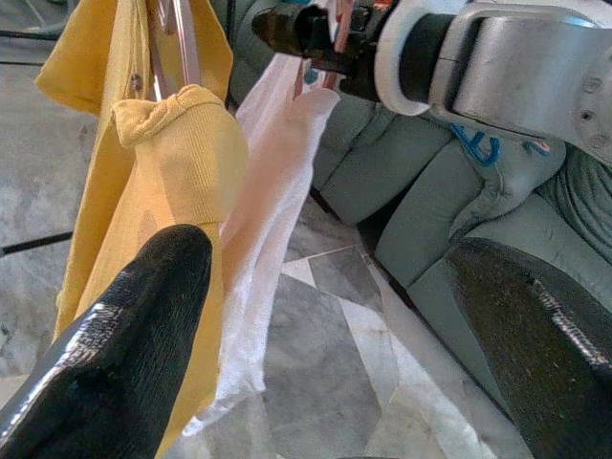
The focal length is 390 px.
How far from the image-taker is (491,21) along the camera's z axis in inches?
7.15

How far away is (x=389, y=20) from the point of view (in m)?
0.219

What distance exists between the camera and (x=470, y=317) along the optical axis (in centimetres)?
9.5

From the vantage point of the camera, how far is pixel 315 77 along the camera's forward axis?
0.976 ft

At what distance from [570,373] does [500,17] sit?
172 millimetres

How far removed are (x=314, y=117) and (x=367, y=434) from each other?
0.855 meters

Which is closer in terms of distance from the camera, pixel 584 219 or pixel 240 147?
pixel 240 147

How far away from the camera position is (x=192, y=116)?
158 millimetres

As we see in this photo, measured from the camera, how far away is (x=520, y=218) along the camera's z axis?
95.8 cm

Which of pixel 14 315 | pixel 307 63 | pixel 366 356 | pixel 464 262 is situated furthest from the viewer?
pixel 366 356

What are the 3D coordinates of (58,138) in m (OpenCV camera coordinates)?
(-0.683, -0.251, 1.056)

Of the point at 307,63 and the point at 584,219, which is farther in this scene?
the point at 584,219

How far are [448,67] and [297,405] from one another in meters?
0.853

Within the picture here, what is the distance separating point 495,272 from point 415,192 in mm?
1049

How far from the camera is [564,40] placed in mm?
165

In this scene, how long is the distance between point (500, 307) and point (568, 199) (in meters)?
1.251

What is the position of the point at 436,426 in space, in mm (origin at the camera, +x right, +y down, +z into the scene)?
(331, 515, 1021)

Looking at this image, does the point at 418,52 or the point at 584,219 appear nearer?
the point at 418,52

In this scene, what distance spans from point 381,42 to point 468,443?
112.5 centimetres

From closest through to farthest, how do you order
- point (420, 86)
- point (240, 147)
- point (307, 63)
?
1. point (240, 147)
2. point (420, 86)
3. point (307, 63)

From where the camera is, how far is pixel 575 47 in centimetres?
16.5

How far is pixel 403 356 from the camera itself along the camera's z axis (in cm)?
111.4

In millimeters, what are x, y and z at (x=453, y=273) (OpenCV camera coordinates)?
(38, 11, 103)
